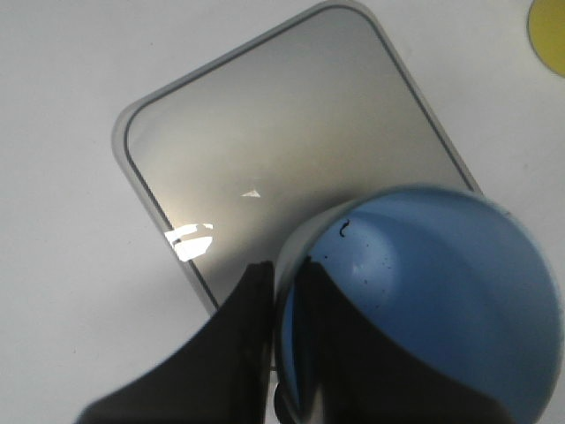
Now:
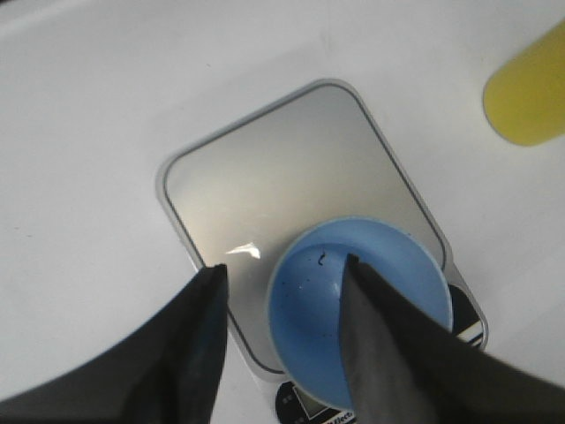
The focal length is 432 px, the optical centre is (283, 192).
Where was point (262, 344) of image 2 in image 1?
hidden
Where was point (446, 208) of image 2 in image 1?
[480, 160]
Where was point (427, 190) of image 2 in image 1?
[458, 139]
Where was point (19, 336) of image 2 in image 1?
out of view
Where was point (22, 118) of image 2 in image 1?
out of view
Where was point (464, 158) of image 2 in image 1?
[504, 98]
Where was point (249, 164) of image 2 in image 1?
[234, 112]
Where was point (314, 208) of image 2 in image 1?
[319, 167]
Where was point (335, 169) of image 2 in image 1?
[344, 115]
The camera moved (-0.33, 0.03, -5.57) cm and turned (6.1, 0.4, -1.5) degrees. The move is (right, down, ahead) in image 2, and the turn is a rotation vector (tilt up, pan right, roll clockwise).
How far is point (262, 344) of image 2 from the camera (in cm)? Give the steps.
In image 1: hidden, so can't triangulate
Depth by eye ≈ 24.6 cm
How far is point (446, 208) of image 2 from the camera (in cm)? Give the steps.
In image 1: (480, 160)
Lens distortion: small
Without the rotation = (480, 160) rotated by (-6.1, -0.4, 1.5) degrees = (476, 211)
Disparity in x = 476 - 446 = 30 px
Pixels from centre = 476 - 283 = 193 px
Depth = (focal length · move right - pixels from centre · move ahead) / disparity = (432 · (-0.33) - 193 · (-5.57)) / 30 = (-142.56 - (-1075.01)) / 30 = 932.45 / 30 = 31.1 cm
